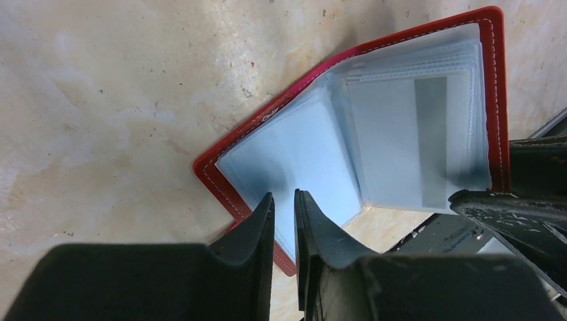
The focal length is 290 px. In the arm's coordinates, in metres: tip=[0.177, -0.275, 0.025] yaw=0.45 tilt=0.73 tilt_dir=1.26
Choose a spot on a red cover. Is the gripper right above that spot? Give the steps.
Red cover: pixel (487, 16)
Where the gripper would land: (278, 190)
Error right in the picture ~ 0.061 m
Error up in the picture ~ 0.084 m
Picture right, in the arm's axes = (cos(yaw), sin(yaw)) = (cos(0.45), sin(0.45)) = (0.900, 0.435)
Picture up, in the arm's axes = (-sin(yaw), cos(yaw)) = (-0.435, 0.900)
Move = error right * picture right + error up * picture up = 0.061 * (0.900, 0.435) + 0.084 * (-0.435, 0.900) = (0.018, 0.102) m
New position = tip + move = (0.177, -0.275) + (0.018, 0.102) = (0.195, -0.173) m
Distance to move = sqrt(0.018**2 + 0.102**2) = 0.104 m
Lined up (within 0.02 m)? 0.104 >= 0.02, so no
